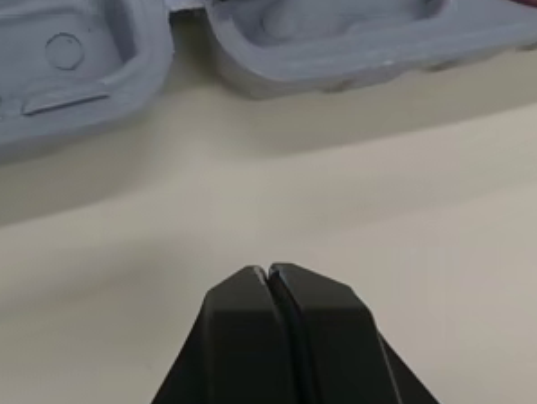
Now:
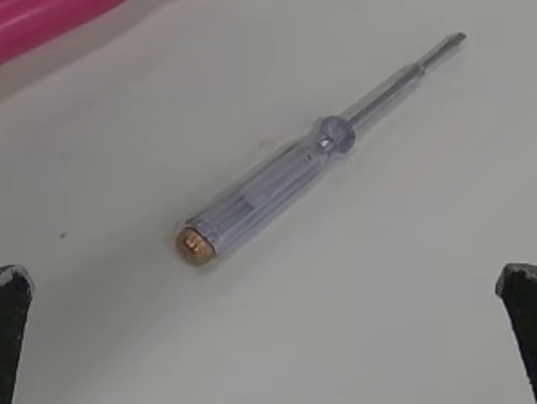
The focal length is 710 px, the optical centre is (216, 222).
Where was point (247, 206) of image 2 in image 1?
out of view
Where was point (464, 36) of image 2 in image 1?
out of view
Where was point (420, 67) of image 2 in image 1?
out of view
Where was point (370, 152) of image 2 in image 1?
out of view
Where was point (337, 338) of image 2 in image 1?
out of view
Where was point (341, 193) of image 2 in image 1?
out of view
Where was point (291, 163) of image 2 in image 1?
out of view
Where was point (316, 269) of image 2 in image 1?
out of view
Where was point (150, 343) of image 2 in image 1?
out of view
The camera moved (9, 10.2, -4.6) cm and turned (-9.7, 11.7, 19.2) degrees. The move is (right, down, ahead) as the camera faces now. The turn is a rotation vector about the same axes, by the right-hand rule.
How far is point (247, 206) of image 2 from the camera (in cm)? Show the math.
Match in image 1: out of view, so can't triangulate
Depth by eye ≈ 23.4 cm
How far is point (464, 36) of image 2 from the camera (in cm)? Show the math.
Match in image 1: out of view, so can't triangulate
Depth by eye ≈ 27.4 cm
